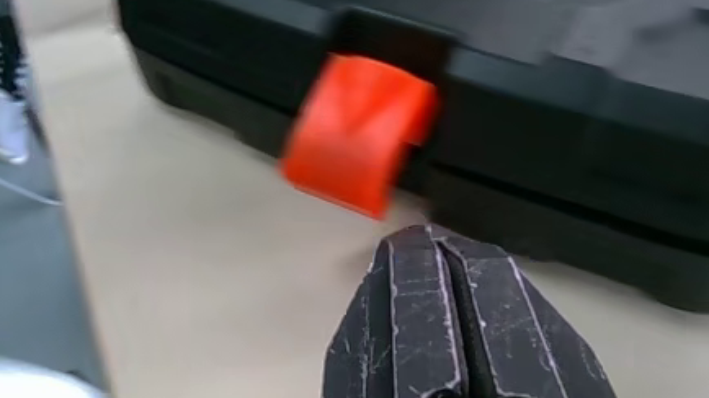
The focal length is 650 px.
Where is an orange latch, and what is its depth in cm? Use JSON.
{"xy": [368, 110], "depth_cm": 16.0}
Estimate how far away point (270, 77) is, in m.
0.197
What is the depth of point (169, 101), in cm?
23.9
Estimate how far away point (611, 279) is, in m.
0.184
